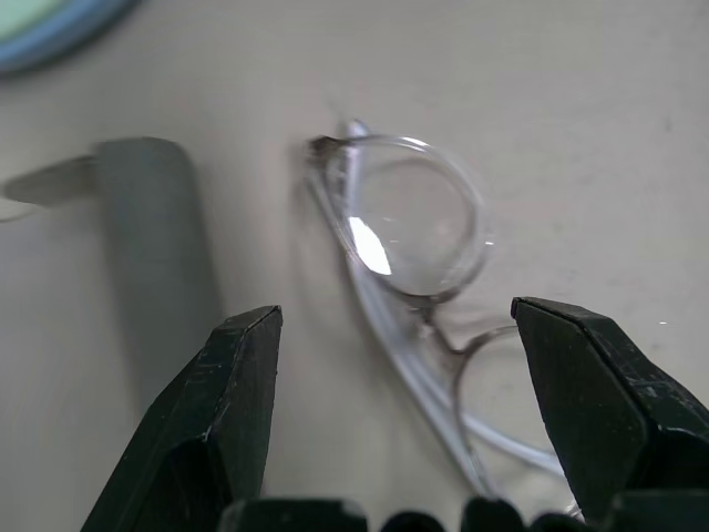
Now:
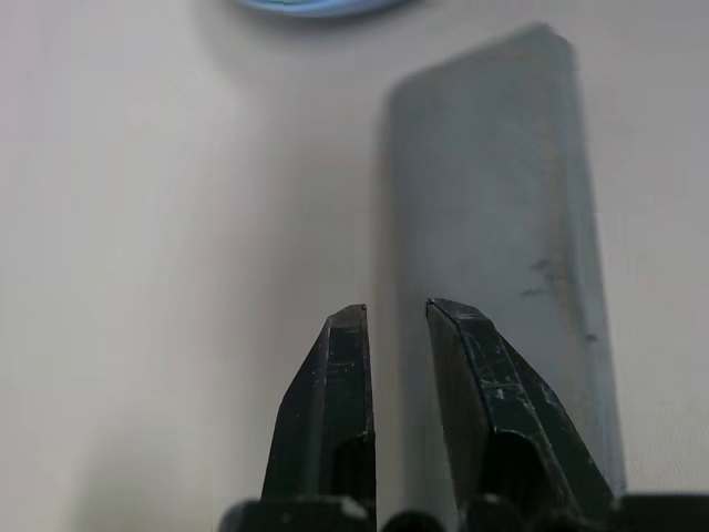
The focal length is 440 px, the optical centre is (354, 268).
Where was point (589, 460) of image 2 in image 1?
on the gripper
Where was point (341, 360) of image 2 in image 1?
on the gripper
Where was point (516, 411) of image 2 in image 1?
on the gripper
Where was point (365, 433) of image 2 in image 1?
on the gripper
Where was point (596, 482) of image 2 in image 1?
on the gripper
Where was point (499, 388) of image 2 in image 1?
on the gripper
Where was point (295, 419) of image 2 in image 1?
on the gripper
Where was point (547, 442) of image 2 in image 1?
on the gripper
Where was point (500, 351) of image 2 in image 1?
on the gripper
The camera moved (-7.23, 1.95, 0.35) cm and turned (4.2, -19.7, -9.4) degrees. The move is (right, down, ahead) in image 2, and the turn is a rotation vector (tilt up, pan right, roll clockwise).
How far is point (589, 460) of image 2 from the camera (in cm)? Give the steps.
In image 1: it moves with the camera, so can't triangulate
Estimated depth ≈ 5.9 cm
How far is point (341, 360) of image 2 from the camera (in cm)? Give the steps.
In image 1: it moves with the camera, so can't triangulate
Estimated depth ≈ 7.5 cm
